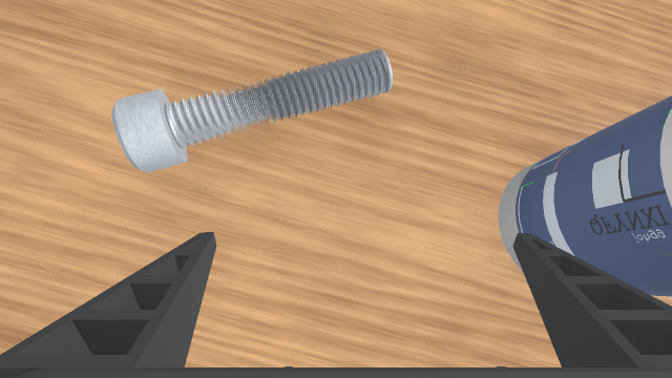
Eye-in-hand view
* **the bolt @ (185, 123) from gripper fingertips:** 4 inches
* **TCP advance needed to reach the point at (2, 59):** 4 inches
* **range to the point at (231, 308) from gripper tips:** 3 inches
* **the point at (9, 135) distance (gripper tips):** 6 inches
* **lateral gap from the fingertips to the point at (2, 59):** 6 inches to the left
